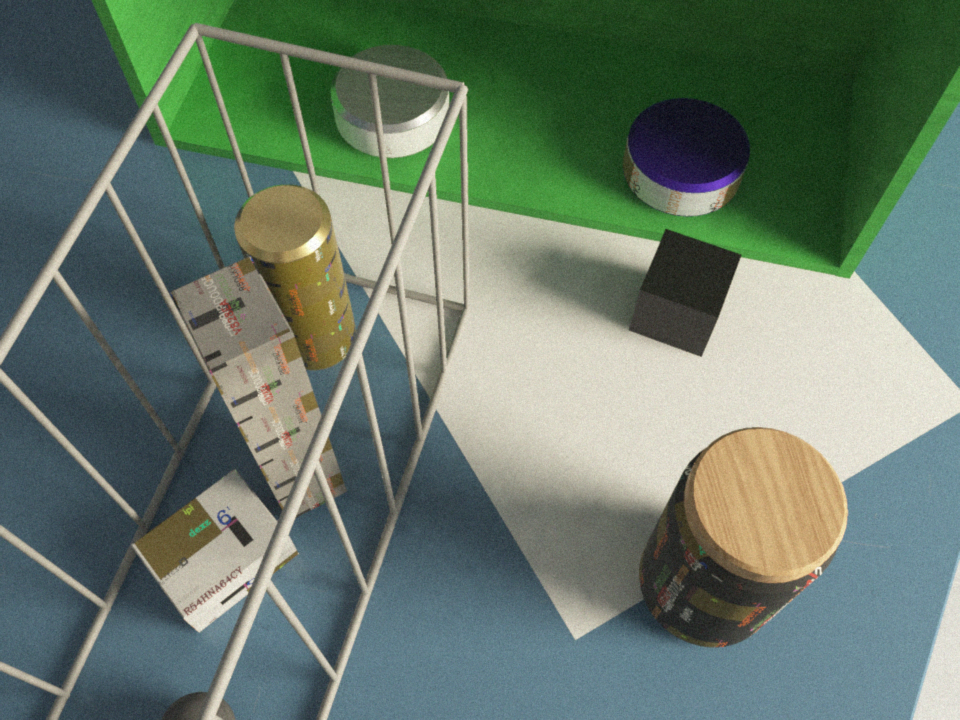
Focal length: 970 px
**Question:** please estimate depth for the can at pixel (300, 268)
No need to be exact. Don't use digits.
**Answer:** Fifty-three centimetres.

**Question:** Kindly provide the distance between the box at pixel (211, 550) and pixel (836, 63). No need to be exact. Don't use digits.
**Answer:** Fifty-seven centimetres.

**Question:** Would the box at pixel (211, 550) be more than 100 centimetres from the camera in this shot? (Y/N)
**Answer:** N.

